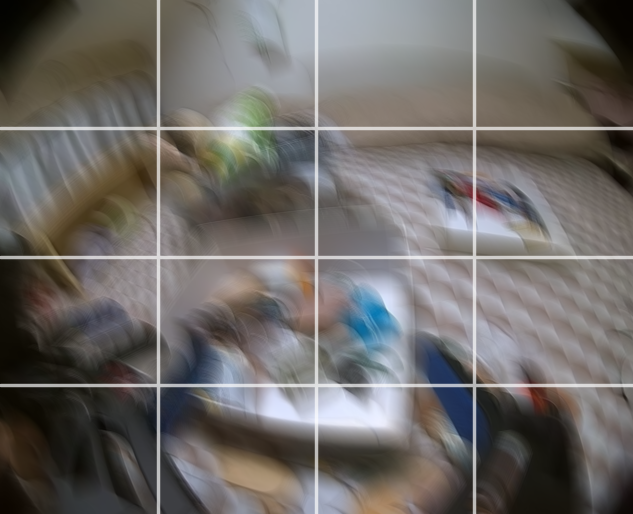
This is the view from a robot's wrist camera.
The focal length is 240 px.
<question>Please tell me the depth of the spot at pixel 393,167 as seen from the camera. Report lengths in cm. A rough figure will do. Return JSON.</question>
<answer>{"answer_cm": 68}</answer>
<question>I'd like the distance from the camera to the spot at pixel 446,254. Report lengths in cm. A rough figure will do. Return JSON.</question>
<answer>{"answer_cm": 38}</answer>
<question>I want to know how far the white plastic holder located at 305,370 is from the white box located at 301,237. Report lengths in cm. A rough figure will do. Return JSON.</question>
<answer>{"answer_cm": 19}</answer>
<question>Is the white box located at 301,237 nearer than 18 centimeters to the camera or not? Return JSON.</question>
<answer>{"answer": false}</answer>
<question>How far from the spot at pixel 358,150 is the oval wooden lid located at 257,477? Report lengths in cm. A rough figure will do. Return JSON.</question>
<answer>{"answer_cm": 90}</answer>
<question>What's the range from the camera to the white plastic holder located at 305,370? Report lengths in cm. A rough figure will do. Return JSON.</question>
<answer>{"answer_cm": 25}</answer>
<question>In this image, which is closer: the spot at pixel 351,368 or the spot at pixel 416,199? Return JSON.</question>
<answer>{"answer": "spot at pixel 351,368"}</answer>
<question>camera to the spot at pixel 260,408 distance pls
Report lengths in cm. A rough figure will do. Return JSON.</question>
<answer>{"answer_cm": 26}</answer>
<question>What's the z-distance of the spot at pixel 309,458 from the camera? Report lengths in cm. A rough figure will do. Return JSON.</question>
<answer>{"answer_cm": 20}</answer>
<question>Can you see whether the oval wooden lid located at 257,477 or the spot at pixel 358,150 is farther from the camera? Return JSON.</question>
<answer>{"answer": "spot at pixel 358,150"}</answer>
